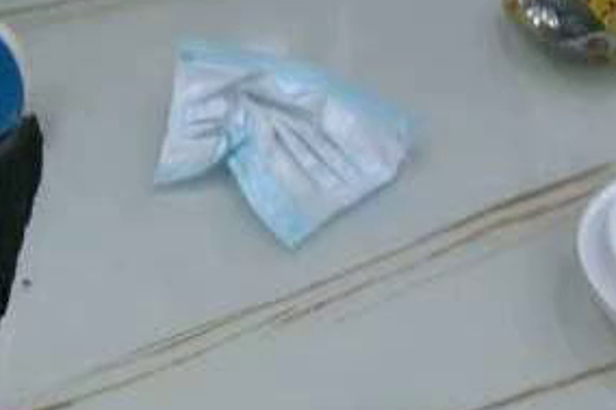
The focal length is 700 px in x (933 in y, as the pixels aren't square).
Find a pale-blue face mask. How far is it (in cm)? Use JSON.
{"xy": [306, 144], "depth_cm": 40.3}
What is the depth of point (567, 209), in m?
0.333
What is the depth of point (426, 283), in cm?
31.5
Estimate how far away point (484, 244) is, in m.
0.326
